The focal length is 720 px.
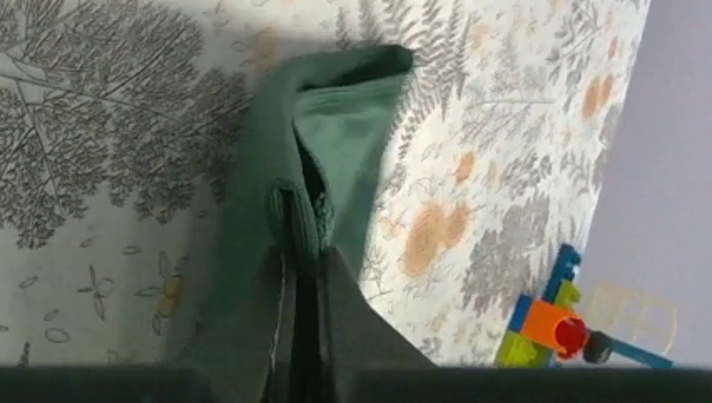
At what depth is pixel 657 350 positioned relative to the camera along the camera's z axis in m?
0.632

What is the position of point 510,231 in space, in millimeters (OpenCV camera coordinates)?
(115, 22, 549)

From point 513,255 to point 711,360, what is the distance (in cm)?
33.1

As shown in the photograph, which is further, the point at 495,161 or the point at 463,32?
the point at 495,161

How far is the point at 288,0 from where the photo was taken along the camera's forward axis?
0.887 feet

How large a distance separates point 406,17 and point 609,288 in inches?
16.63

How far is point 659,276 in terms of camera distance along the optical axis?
0.778 metres

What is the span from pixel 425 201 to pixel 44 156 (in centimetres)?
25.1

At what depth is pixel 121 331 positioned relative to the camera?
0.813ft

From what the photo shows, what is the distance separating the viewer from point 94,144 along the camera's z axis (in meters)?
0.216

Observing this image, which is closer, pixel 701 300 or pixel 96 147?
pixel 96 147

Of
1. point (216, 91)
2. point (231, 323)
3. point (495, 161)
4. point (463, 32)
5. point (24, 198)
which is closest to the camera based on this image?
point (231, 323)

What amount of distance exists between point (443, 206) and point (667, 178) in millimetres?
426

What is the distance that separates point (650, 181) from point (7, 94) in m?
0.713

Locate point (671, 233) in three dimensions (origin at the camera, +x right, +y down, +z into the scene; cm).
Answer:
(32.8, 3.2, 76.9)

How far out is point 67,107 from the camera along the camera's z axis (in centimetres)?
20.4

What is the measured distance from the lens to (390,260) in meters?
0.400

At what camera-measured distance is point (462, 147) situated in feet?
1.434

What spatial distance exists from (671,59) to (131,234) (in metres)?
0.673

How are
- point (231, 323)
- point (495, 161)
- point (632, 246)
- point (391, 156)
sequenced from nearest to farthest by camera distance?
1. point (231, 323)
2. point (391, 156)
3. point (495, 161)
4. point (632, 246)

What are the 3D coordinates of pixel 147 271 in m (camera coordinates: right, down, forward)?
(-0.073, 0.024, 0.251)

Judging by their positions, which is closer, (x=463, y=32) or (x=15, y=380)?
(x=15, y=380)

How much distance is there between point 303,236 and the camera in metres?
0.136
